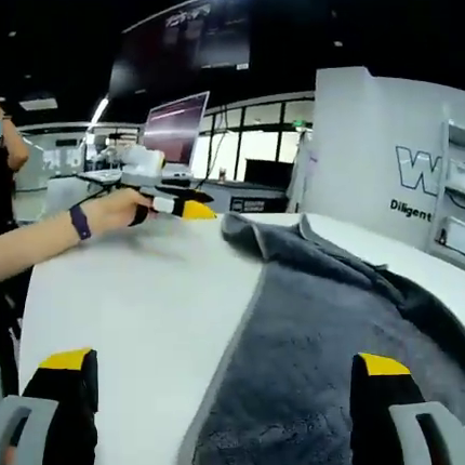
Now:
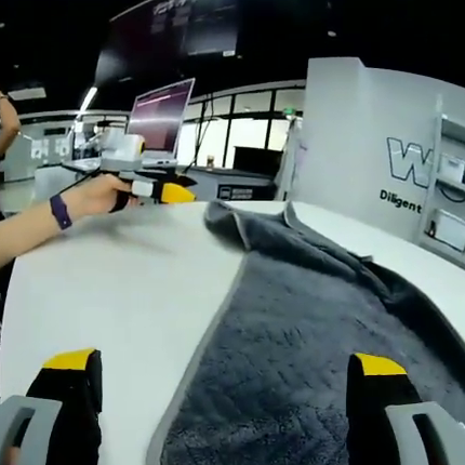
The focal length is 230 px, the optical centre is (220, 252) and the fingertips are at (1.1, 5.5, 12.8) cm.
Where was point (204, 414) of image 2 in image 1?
[234, 416]
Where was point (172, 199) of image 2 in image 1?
[193, 215]
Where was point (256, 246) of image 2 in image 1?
[276, 256]
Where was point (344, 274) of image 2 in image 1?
[360, 282]
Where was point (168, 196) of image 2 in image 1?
[188, 212]
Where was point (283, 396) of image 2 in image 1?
[309, 397]
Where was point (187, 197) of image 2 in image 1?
[207, 213]
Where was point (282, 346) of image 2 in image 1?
[306, 350]
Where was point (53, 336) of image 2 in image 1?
[71, 342]
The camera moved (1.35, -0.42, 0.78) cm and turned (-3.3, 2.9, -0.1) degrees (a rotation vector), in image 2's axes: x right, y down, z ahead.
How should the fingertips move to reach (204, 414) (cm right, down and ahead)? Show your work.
In image 1: (234, 416)
Lens distortion: too large to triangulate
Depth by eye ≈ 12.4 cm
Right of the camera ≈ -1.1 cm
Down from the camera ≈ 10.7 cm
From the fingertips = (right, down, depth) - fingertips = (-1.1, 10.7, 12.4) - (1.1, 5.5, 12.8) = (-2.2, 5.2, -0.4) cm
Between the fingers? no
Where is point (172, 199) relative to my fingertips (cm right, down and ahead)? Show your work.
In image 1: (193, 215)
Lens distortion: small
Corrected for the turn = (193, 215) rotated by (3.3, -2.9, 0.1) degrees = (181, 201)
Shift in x = 181 - 172 = 9 px, too small to triangulate
Depth by eye ≈ 33.8 cm
Right of the camera ≈ -7.3 cm
Down from the camera ≈ -8.1 cm
From the fingertips = (right, down, depth) - fingertips = (-7.3, -8.1, 33.8) - (1.1, 5.5, 12.8) = (-8.4, -13.6, 21.0) cm
Between the fingers? no
